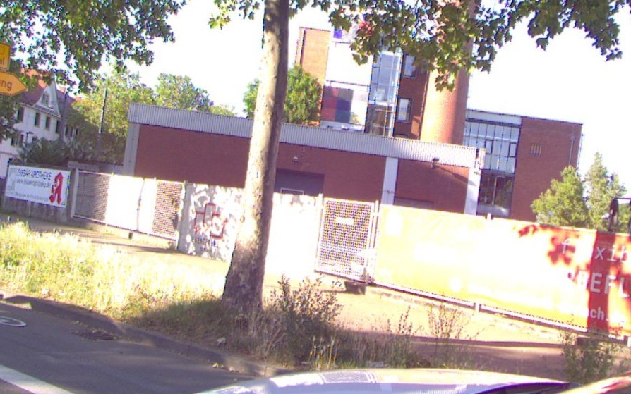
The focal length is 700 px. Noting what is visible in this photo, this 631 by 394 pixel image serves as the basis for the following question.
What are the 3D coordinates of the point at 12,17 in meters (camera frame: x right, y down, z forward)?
(-8.08, -4.60, 18.53)

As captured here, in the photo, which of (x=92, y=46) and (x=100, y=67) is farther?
(x=100, y=67)

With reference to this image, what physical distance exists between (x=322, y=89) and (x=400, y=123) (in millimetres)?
7648

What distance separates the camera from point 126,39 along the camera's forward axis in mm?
19973

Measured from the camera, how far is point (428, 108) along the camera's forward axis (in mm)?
55518

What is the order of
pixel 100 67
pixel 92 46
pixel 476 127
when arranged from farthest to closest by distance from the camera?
pixel 476 127 → pixel 100 67 → pixel 92 46

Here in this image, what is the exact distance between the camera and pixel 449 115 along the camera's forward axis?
180 ft

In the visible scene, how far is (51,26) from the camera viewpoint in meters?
19.5

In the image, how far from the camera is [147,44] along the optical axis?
1836 centimetres

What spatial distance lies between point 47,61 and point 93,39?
1.61 metres

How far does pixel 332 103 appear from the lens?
5464 cm

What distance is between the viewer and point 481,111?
63.0m

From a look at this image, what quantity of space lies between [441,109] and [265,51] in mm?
48205

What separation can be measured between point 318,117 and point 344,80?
4.11 metres

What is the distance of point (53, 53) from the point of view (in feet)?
67.7

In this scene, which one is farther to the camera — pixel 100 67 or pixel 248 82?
pixel 248 82

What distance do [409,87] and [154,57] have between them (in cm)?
4708

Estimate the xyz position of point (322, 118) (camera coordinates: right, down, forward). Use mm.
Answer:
(569, -5922, 54601)

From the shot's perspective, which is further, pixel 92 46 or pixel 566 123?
pixel 566 123

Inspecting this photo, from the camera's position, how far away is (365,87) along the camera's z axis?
179 ft

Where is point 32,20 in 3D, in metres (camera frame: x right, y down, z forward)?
(-7.83, -4.71, 19.26)

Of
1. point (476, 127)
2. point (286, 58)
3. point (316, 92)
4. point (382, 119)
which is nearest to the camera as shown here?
point (286, 58)

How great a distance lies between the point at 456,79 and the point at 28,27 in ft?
53.0
